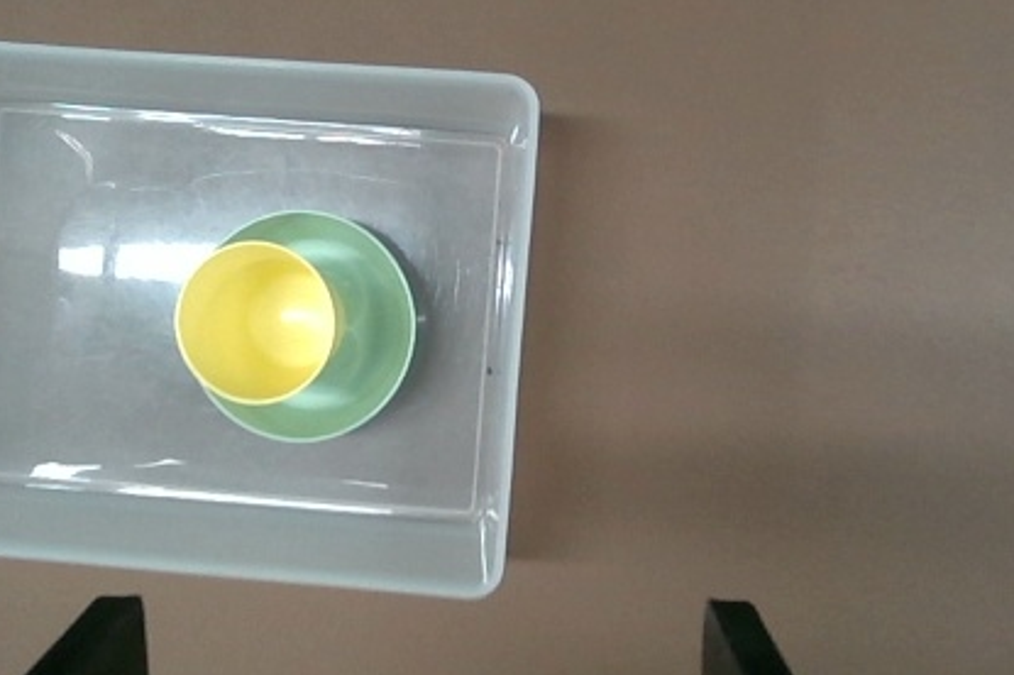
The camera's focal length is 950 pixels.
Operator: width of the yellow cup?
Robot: It measures about 7.8 cm.
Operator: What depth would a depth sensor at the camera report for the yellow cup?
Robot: About 47.8 cm from the camera.
